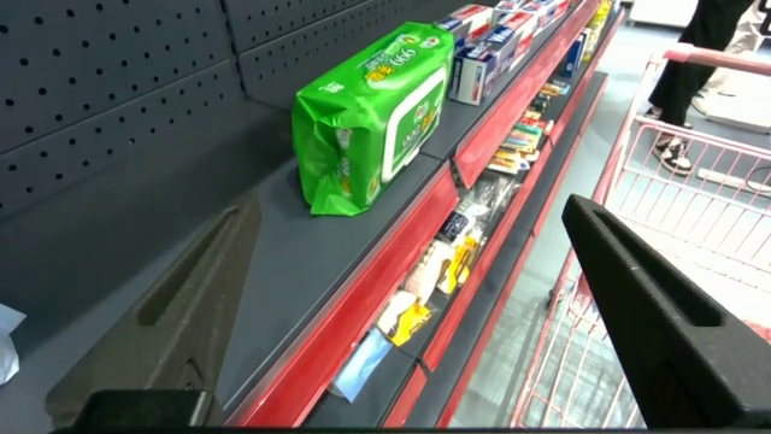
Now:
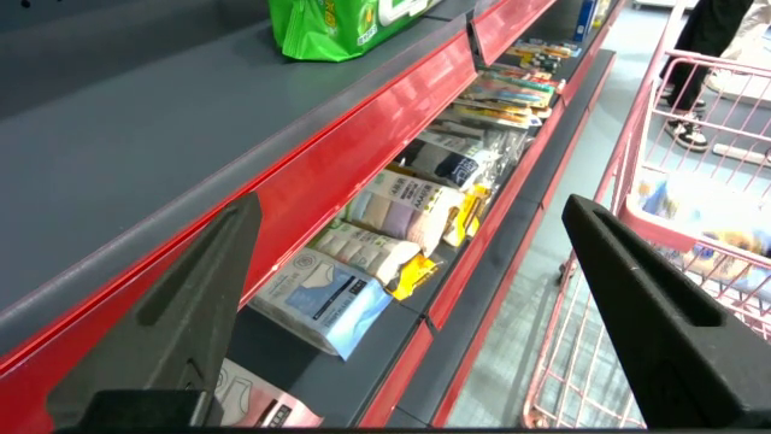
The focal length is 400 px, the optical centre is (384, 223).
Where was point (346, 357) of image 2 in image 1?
[352, 399]
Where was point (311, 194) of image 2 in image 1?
[336, 343]
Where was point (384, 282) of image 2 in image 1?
[385, 331]
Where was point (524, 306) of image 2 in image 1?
[515, 328]
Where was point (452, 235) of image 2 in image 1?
[444, 284]
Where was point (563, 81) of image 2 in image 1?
[551, 122]
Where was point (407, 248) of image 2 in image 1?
[405, 299]
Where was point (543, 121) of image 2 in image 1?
[531, 164]
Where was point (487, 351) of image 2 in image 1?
[479, 373]
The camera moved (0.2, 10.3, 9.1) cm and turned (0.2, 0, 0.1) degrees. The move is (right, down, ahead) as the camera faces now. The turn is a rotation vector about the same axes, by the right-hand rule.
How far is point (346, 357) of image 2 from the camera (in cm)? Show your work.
Same point in image 1: (352, 399)
Lens distortion: small
With the camera's turn undone = (352, 399) rotated by (-0.2, 0, -0.1) degrees = (352, 401)
Disparity in y = 401 - 357 = 44 px
Pixels from centre = 401 - 223 = 178 px
Depth = (focal length × move down - pixels from centre × move ahead) / disparity = (400 × 10.3 - 178 × 9.1) / 44 = (4120 - 1619.8) / 44 = 2500.2 / 44 = 56.8 cm
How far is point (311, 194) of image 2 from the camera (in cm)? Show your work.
Same point in image 1: (336, 343)
Lens distortion: small
With the camera's turn undone = (336, 343) rotated by (-0.2, 0, -0.1) degrees = (336, 345)
Disparity in y = 345 - 194 = 151 px
Pixels from centre = 345 - 223 = 122 px
Depth = (focal length × move down - pixels from centre × move ahead) / disparity = (400 × 10.3 - 122 × 9.1) / 151 = (4120 - 1110.2) / 151 = 3009.8 / 151 = 19.9 cm
